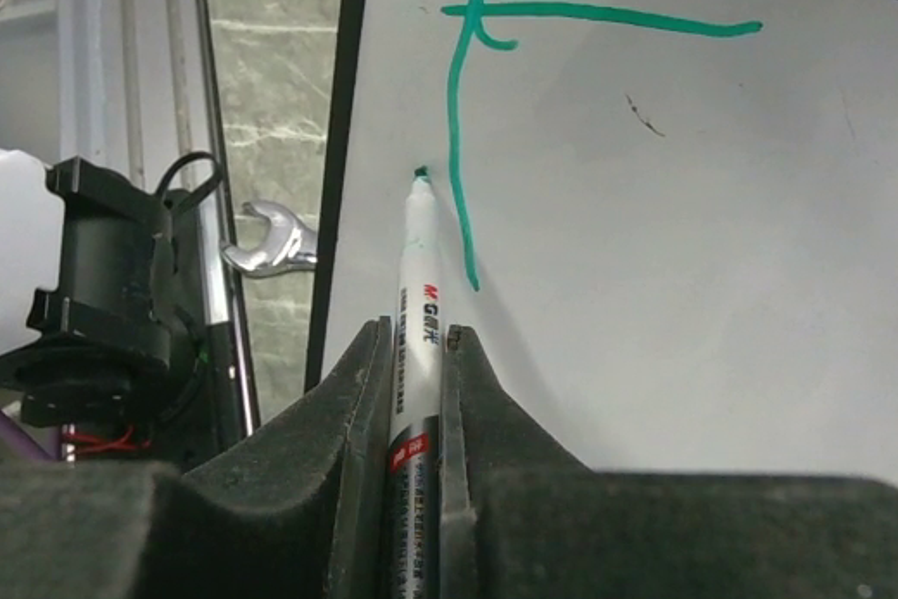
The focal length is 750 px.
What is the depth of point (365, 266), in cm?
20.7
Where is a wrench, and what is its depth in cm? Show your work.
Location: (284, 256)
Opposite edges: (270, 202), (270, 275)
Apparent size = 275 − 202 = 73 px
Actual size ≈ 4.2 cm
Distance = focal length × actual size ÷ apparent size = 750 × 4.2 ÷ 73 = 43.2 cm
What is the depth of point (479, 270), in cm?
18.4
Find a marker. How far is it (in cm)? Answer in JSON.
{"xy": [415, 434], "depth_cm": 11.2}
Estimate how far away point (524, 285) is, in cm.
18.3
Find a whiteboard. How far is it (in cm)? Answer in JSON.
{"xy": [822, 259], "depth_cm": 15.4}
